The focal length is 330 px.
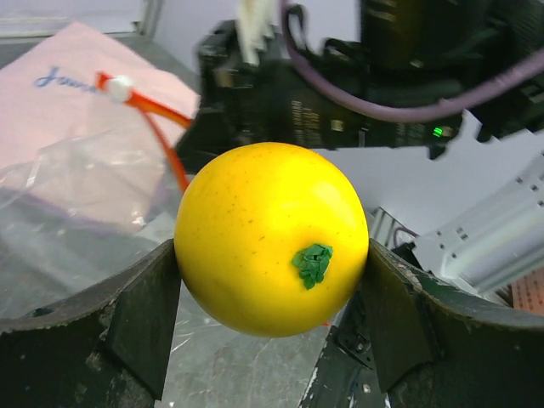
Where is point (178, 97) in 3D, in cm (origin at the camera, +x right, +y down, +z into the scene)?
(-20.0, -21.4, 66.5)

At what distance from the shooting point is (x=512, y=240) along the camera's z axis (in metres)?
0.39

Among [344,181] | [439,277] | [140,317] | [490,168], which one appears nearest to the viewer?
[140,317]

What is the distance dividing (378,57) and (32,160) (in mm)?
441

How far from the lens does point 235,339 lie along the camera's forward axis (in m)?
0.41

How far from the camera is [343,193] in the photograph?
122mm

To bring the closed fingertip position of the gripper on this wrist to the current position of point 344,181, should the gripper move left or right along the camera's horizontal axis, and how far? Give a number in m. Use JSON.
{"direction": "right", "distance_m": 0.028}

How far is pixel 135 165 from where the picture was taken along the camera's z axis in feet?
1.63

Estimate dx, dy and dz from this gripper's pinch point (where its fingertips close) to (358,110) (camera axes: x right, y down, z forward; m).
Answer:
(0.044, -0.068, 0.023)

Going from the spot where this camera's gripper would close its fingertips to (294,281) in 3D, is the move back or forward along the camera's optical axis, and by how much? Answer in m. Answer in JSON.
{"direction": "back", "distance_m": 0.039}

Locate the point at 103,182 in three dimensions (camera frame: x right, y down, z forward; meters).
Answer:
(-0.240, -0.029, 0.454)

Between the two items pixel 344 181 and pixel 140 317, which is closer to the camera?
pixel 140 317

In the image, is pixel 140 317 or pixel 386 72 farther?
pixel 386 72

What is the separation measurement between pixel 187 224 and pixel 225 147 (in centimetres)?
12.9

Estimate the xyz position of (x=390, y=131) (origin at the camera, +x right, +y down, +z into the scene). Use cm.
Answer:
(6.3, -4.0, 18.5)

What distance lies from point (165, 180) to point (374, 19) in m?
0.44

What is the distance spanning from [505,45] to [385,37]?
0.06 m

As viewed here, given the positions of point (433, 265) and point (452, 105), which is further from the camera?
point (433, 265)

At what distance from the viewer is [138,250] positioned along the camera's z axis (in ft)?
1.39

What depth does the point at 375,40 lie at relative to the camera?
0.15m

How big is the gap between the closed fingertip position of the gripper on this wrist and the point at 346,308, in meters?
0.42

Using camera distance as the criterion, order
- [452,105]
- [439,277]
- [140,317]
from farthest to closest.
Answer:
[439,277]
[452,105]
[140,317]

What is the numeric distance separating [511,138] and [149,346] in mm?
724

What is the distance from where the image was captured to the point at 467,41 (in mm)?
143

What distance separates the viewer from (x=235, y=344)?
40.5 centimetres

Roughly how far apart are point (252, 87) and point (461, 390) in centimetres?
15.4

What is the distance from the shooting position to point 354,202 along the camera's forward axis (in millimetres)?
124
